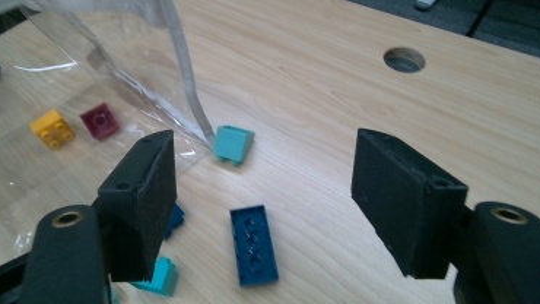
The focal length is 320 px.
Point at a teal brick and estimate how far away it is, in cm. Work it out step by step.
Position in the image: (232, 145)
Opposite edges: (215, 140), (249, 150)
Apparent size = √((249 - 215)² + (150 - 140)²) = 35 px
Real size ≈ 3.5 cm
Depth = focal length × real size / apparent size = 320 × 3.5 / 35 = 32.0 cm
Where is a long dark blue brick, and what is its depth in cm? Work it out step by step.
Position in the image: (253, 244)
Opposite edges: (247, 208), (259, 283)
Apparent size = √((259 - 247)² + (283 - 208)²) = 76 px
Real size ≈ 6.2 cm
Depth = focal length × real size / apparent size = 320 × 6.2 / 76 = 26.1 cm
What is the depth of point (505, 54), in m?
0.391
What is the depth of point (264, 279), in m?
0.248
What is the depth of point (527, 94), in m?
0.351
